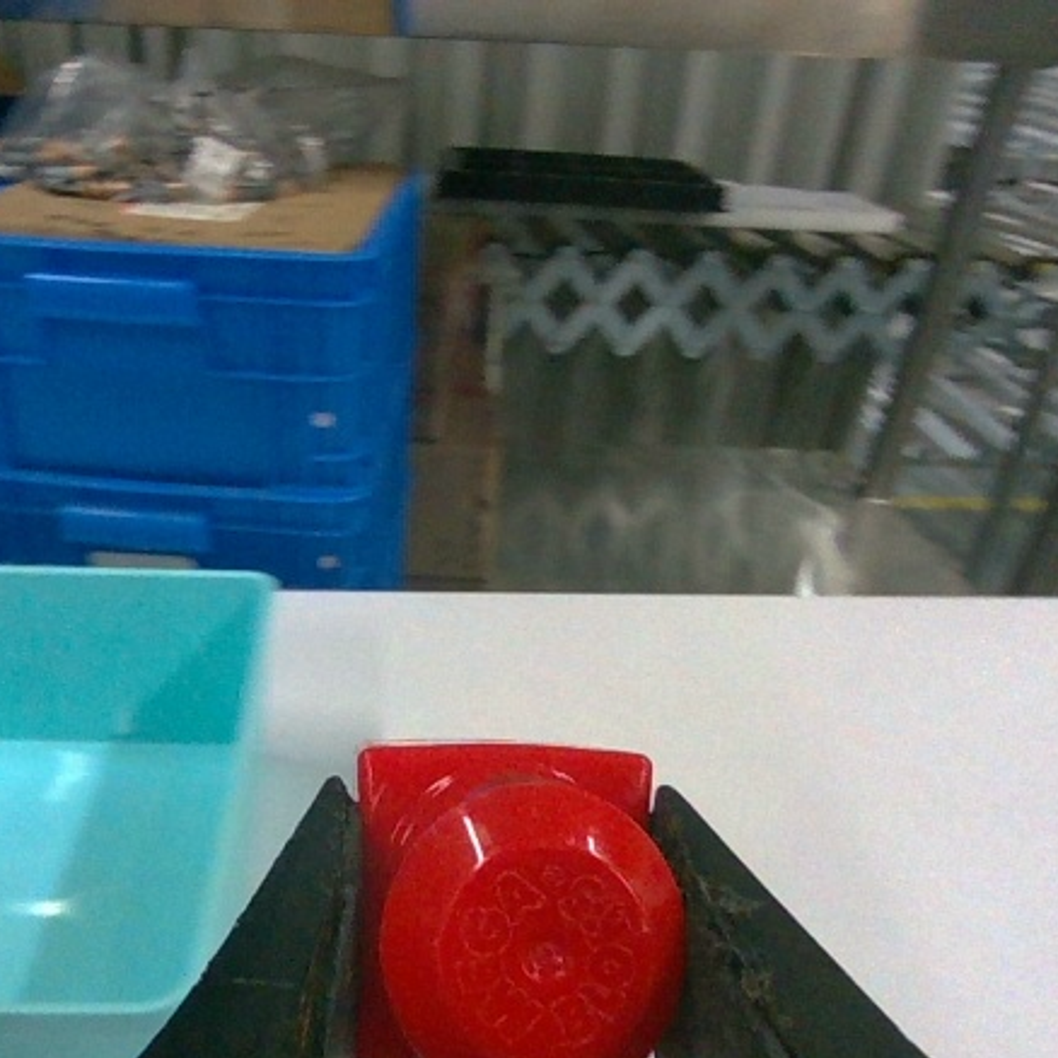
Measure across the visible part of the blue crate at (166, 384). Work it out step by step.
Physical span ≈ 15.4 cm
Endpoints: (154, 245), (175, 481)
Span in the image = √((175 - 154)² + (481 - 245)²) = 237 px
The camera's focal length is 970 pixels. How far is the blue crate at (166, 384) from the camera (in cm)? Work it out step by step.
Distance = focal length · physical span / span in the image = 970 · 15.4 / 237 = 63.0 cm
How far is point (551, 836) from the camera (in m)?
0.08
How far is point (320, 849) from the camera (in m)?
0.08
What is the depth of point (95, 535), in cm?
66.9
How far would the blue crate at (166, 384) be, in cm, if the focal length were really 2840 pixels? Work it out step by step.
Distance = focal length · physical span / span in the image = 2840 · 15.4 / 237 = 184.5 cm
